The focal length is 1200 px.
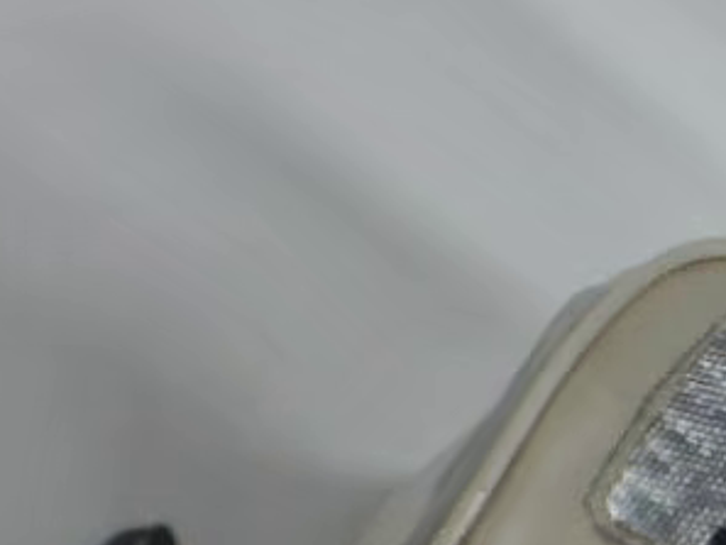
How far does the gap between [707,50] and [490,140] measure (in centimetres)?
9.1

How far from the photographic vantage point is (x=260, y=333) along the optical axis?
1.122 feet

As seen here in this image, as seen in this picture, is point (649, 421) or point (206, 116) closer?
point (649, 421)

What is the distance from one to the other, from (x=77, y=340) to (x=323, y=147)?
9.5 cm

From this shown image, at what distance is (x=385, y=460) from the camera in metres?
0.333

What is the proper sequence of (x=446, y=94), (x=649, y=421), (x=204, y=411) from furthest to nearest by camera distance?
(x=446, y=94) > (x=204, y=411) > (x=649, y=421)

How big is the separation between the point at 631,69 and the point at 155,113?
0.521ft

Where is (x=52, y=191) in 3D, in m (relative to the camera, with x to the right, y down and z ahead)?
(-0.088, -0.023, 0.349)

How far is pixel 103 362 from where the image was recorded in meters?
0.331

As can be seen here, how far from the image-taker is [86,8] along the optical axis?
37.6cm

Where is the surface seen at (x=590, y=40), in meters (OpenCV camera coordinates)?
(0.077, -0.078, 0.405)

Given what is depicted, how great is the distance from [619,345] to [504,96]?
8.73 inches

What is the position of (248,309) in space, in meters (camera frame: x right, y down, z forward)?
(-0.033, 0.010, 0.344)

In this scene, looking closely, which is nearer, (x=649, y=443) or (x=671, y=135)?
(x=649, y=443)

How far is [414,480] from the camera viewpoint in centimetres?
33.1

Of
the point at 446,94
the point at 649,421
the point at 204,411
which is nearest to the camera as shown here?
the point at 649,421

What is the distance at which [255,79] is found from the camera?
1.233 feet

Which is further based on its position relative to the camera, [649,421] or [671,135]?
[671,135]

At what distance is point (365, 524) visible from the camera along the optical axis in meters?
0.325

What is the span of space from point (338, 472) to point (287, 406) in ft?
0.076

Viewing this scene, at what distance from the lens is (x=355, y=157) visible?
37.0 cm

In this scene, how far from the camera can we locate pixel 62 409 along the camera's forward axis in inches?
12.73

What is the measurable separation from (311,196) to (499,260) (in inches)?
2.37
